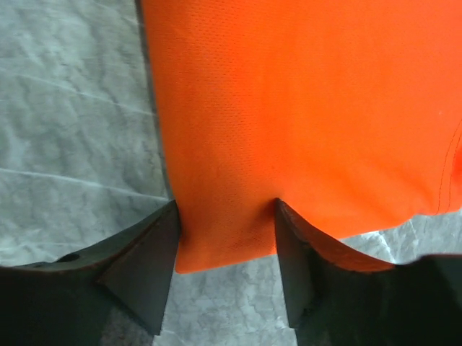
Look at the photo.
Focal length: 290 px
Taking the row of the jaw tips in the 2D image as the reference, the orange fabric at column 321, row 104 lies above it.
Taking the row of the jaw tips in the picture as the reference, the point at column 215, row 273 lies below it.
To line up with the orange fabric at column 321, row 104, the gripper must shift right.
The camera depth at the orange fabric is 0.152 meters.
